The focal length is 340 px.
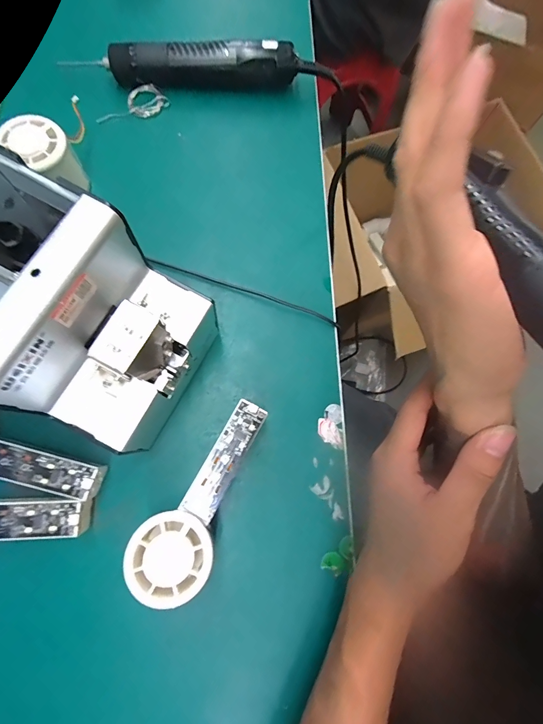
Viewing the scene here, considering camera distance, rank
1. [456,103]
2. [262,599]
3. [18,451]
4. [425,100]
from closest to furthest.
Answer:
[456,103], [425,100], [18,451], [262,599]

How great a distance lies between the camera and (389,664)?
0.215 meters

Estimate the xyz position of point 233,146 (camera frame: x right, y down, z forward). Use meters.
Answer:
(-0.046, -0.260, 0.414)

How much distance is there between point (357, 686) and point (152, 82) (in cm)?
56.7

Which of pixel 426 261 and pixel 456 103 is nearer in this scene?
pixel 456 103

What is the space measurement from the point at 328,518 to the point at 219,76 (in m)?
0.474

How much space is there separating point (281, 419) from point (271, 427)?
0.012 metres

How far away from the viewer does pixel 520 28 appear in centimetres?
90.2

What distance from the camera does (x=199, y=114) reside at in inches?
15.59

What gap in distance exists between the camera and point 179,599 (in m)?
0.222

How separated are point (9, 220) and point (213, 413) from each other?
208 millimetres

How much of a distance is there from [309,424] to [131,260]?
0.203 metres

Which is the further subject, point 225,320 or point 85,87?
point 85,87

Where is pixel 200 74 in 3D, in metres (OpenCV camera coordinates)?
(-0.078, -0.317, 0.378)

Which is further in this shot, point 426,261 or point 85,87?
point 85,87

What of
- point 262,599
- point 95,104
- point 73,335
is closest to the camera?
point 73,335

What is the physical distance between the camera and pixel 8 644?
355 millimetres

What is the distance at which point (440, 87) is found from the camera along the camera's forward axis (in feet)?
0.461

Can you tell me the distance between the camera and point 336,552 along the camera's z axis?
295mm

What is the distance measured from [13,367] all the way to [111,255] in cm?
10.7

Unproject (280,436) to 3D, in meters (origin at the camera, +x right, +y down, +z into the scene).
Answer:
(0.008, 0.067, 0.311)

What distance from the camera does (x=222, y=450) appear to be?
271 mm

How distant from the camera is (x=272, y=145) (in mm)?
416
